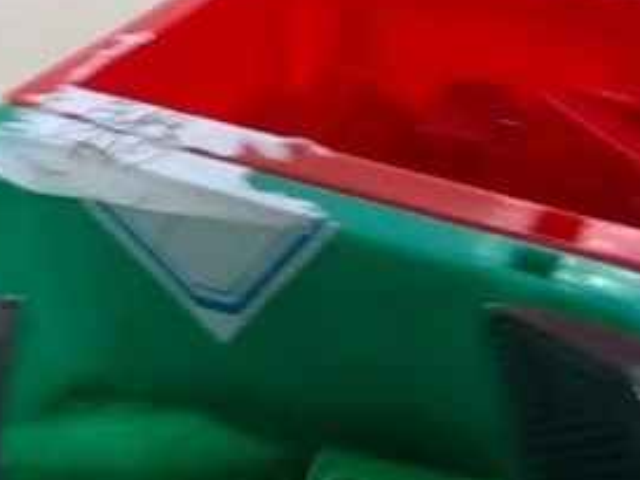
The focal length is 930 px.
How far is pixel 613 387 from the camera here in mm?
81

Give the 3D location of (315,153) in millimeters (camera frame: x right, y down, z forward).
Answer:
(-1, -17, 185)

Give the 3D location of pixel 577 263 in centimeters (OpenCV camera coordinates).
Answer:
(4.0, 0.4, 15.4)

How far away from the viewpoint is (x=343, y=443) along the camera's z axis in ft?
0.61

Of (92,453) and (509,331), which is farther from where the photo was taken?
(92,453)

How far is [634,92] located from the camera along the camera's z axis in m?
0.25

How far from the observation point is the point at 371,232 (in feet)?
0.54

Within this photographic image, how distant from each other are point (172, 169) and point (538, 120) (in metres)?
0.11

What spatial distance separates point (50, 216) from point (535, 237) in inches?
3.77

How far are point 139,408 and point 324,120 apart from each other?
0.12 metres

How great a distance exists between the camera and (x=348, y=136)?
10.77 inches

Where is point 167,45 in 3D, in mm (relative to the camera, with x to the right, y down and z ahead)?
(-39, -49, 234)

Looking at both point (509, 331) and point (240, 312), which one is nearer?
point (509, 331)

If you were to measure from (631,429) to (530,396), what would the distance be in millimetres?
23

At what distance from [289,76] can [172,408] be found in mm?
125

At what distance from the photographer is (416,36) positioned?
0.902 ft

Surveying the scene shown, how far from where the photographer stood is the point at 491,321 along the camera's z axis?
0.11 metres

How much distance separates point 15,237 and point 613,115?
0.517 feet

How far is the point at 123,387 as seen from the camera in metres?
0.20

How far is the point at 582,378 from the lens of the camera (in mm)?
86
